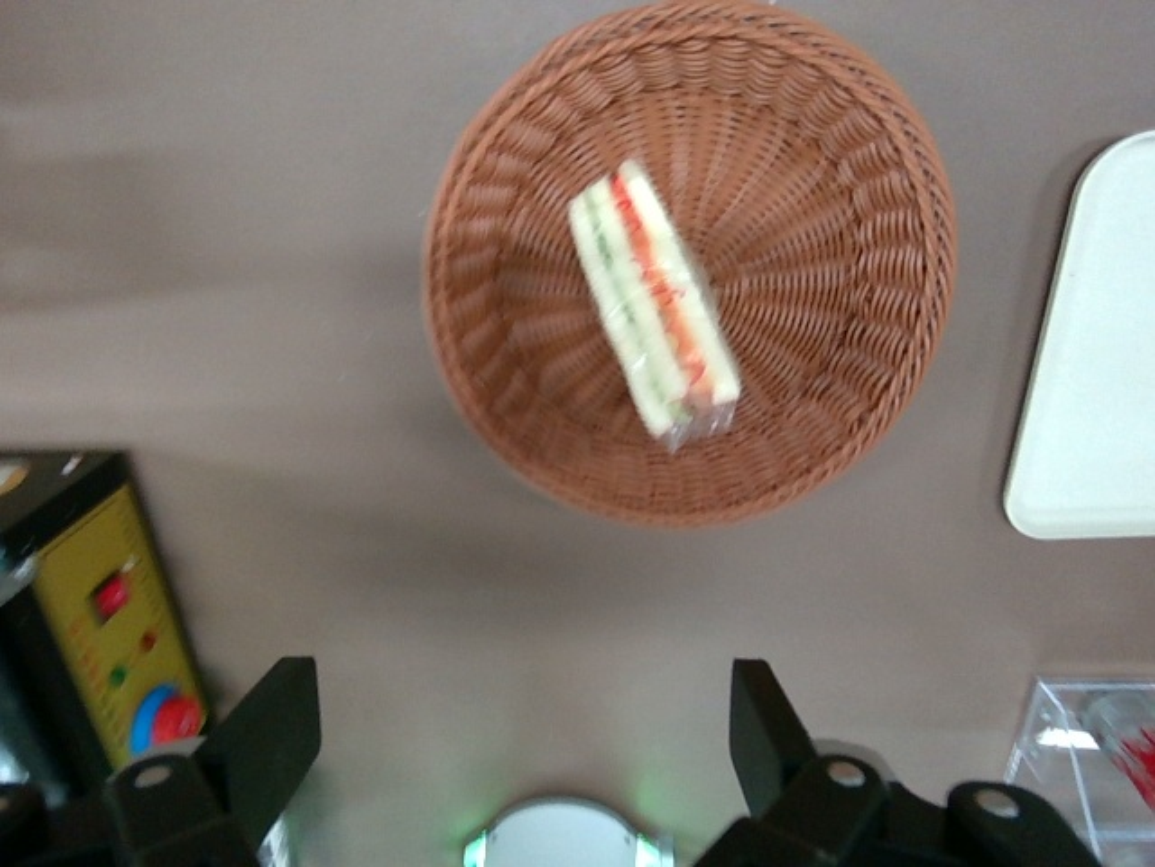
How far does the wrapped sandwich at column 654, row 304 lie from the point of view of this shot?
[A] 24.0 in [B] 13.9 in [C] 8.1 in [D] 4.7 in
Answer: B
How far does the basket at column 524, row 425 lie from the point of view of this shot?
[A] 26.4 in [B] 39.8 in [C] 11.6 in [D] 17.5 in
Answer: D
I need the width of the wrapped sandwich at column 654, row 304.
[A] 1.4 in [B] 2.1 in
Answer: B
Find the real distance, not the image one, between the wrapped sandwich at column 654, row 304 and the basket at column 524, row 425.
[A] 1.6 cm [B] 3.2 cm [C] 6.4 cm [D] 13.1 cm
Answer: D
